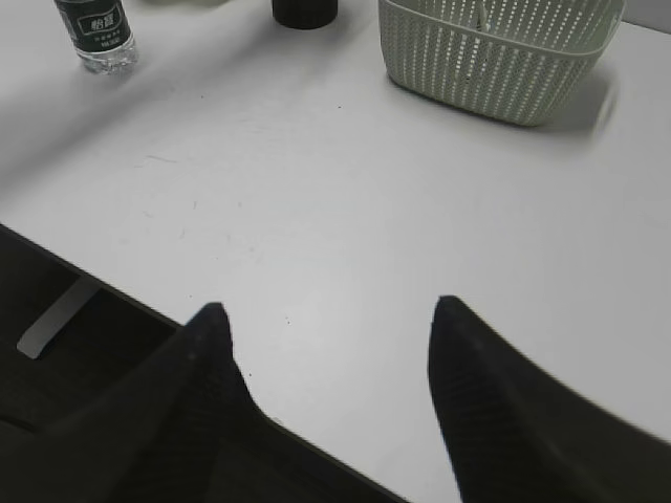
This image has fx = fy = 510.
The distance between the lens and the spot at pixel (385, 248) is 0.406 metres.
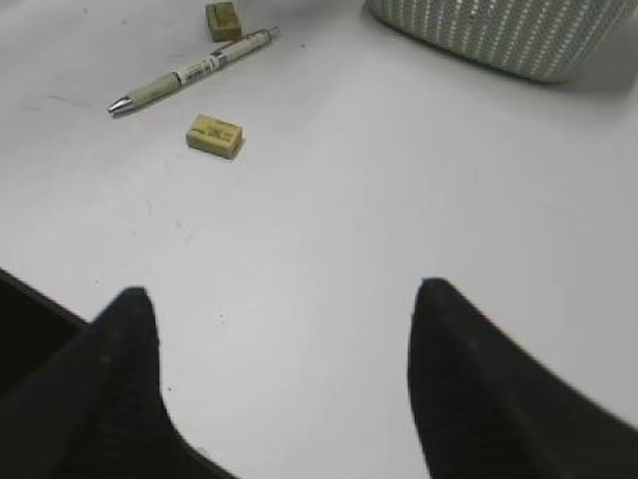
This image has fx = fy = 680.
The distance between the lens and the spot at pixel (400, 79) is 0.492 metres.
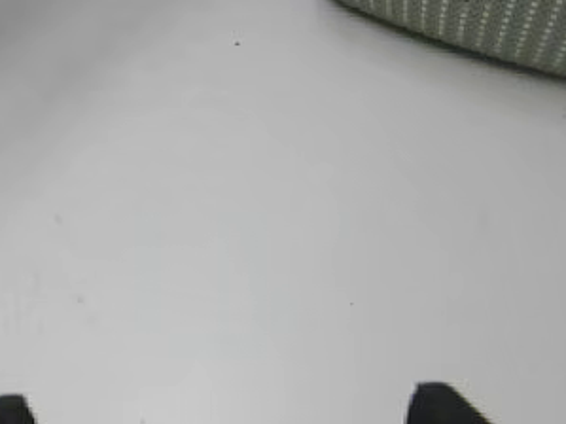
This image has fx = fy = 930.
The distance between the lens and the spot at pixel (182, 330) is 0.394 metres.
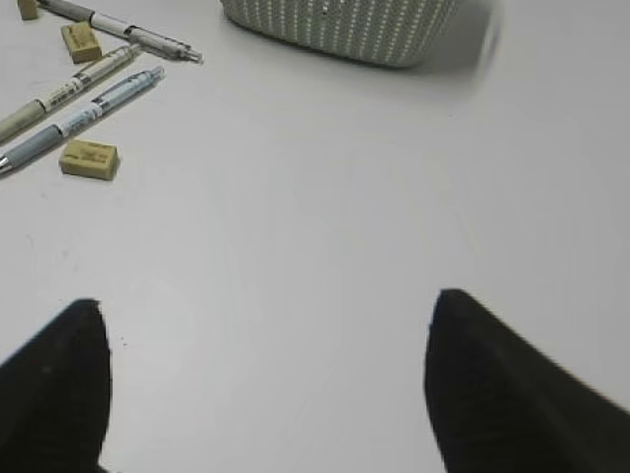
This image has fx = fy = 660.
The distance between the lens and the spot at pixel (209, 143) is 0.450 metres.
